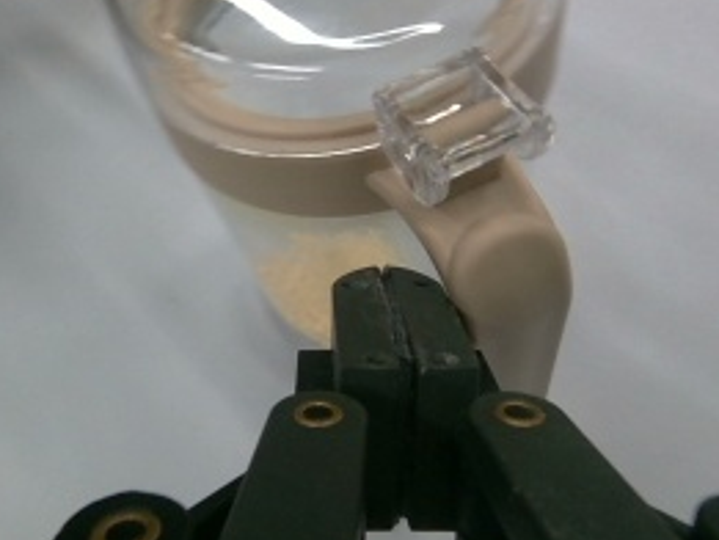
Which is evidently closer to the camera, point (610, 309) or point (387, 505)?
point (387, 505)

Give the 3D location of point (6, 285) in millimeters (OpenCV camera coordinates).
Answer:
(-126, 5, 207)

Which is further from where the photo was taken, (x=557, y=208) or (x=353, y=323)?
(x=557, y=208)

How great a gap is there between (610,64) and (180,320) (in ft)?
0.55

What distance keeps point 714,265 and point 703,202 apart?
2.1 cm

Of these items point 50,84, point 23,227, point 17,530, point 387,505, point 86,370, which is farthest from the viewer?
point 50,84

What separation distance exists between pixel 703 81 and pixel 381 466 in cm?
18.6

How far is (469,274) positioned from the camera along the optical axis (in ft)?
0.29

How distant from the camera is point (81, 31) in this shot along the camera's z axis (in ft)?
0.89

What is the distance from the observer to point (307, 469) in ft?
0.20

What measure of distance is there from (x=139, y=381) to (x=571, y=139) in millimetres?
158

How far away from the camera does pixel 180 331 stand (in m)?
0.19

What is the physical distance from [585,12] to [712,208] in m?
0.09

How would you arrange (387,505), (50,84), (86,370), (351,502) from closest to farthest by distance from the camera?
(351,502) → (387,505) → (86,370) → (50,84)

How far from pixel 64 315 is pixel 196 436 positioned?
0.223 ft

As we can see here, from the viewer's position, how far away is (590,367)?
0.16 metres

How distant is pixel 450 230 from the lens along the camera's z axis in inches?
3.47

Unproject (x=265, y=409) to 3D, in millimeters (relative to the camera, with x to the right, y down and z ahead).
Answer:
(-27, 40, 170)

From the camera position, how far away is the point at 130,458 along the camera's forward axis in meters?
0.17

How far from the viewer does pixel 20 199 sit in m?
0.23

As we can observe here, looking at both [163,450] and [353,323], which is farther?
[163,450]

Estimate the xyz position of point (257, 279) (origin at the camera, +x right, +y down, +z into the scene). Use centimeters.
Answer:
(-3.1, 0.3, 18.2)

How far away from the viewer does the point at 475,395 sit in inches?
3.04
